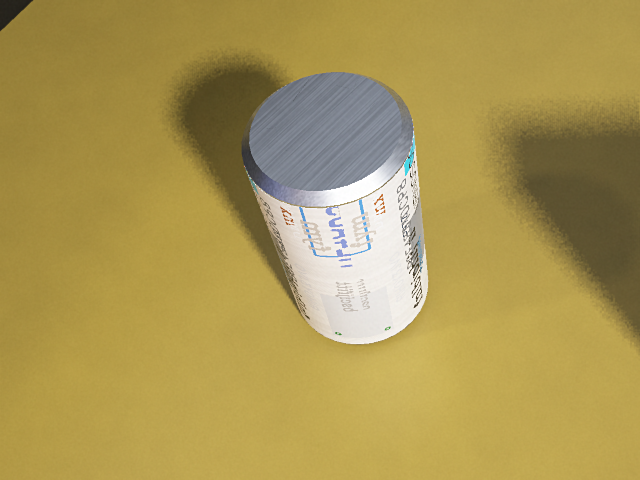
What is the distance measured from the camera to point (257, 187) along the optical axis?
11.82 inches

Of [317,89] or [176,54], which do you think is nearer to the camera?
[317,89]

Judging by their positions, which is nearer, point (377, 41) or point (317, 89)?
point (317, 89)

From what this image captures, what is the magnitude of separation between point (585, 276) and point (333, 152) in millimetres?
161

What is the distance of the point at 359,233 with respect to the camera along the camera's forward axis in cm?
30.5

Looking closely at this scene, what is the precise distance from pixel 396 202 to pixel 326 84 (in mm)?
55

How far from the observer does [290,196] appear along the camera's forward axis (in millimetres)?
291

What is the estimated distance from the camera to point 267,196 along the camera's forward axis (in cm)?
29.8

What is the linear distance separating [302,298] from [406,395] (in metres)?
0.07

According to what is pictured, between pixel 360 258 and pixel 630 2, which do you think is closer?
pixel 360 258

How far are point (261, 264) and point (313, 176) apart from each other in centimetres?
13.8

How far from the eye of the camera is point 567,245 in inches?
15.69

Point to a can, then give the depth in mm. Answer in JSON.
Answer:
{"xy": [342, 202], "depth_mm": 288}

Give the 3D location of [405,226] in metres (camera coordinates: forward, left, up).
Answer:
(0.322, -0.034, 0.005)

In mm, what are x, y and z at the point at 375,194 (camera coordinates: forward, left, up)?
(291, -20, 16)

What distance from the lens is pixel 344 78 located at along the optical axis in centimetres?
31.6

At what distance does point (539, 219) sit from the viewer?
0.41m

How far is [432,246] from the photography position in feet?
1.35
